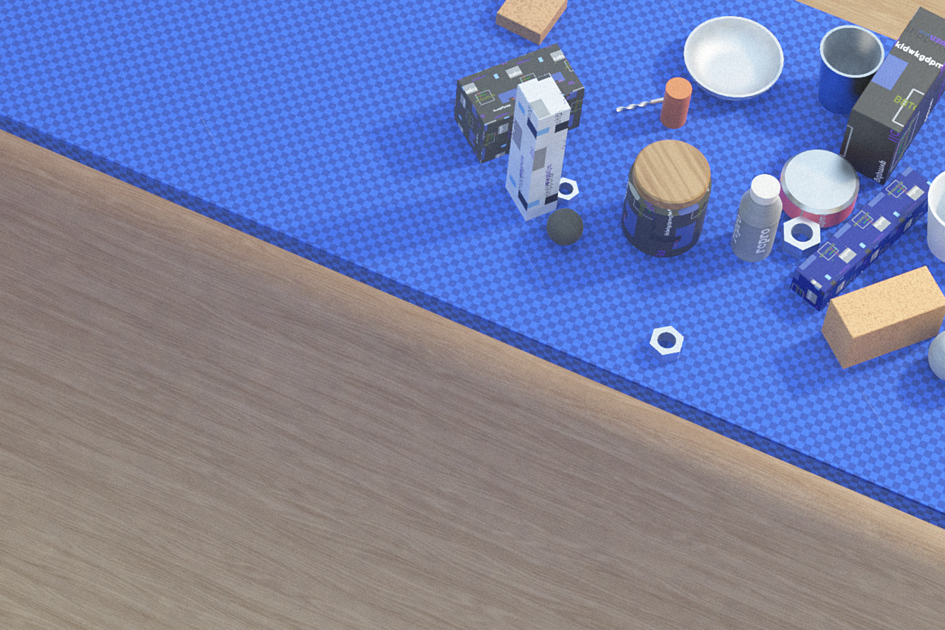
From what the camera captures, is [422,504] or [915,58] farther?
[422,504]

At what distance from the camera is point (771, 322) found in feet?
10.574

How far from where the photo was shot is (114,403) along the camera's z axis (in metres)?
3.824

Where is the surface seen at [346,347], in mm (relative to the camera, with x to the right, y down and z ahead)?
(-160, 42, 3885)

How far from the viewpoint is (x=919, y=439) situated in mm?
3159

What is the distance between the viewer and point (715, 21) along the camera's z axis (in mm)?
3390

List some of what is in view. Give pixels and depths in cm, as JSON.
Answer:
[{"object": "ball", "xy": [565, 226], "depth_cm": 322.8}]

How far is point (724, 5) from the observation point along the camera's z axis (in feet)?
11.286

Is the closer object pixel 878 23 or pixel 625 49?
pixel 625 49

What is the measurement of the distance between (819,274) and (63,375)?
3.566 feet

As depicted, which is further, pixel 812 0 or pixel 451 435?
pixel 812 0

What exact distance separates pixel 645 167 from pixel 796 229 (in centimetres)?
19.8

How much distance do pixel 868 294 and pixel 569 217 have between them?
32.5cm

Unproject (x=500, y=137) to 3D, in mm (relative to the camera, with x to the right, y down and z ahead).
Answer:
(30, -191, 3281)

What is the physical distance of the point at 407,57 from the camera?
132.97 inches

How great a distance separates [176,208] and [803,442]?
113.8 centimetres

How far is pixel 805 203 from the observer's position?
326.3cm

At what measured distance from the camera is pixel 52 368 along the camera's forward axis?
384.5 centimetres
